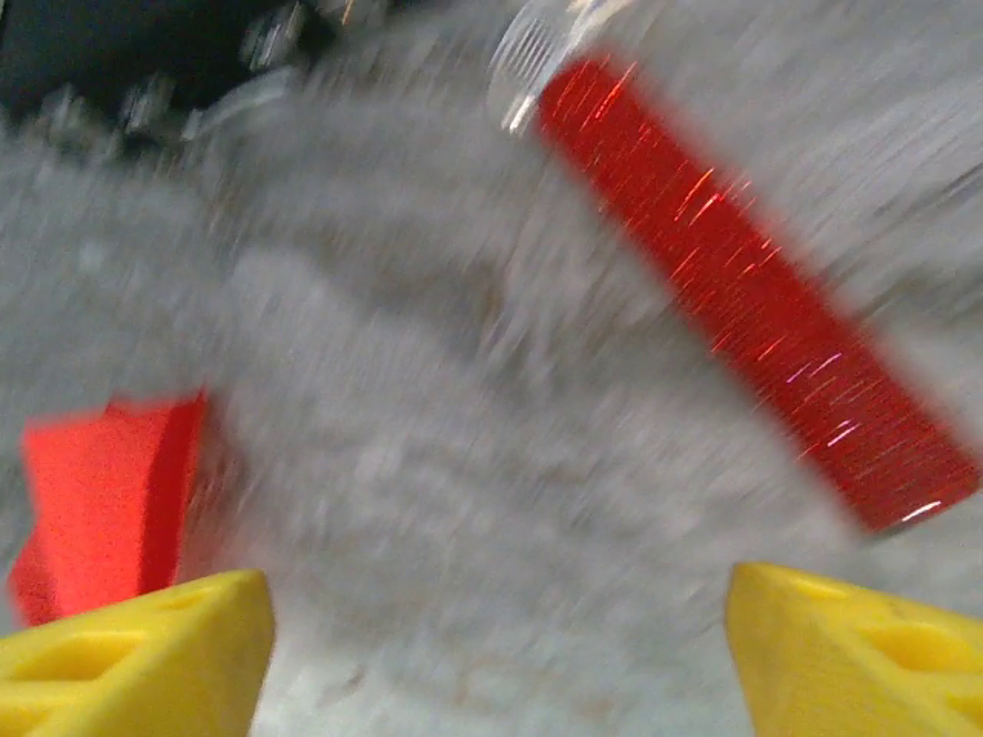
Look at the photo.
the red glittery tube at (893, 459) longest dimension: 7.3 inches
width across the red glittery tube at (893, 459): 1.3 inches
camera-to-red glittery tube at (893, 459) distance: 6.2 inches
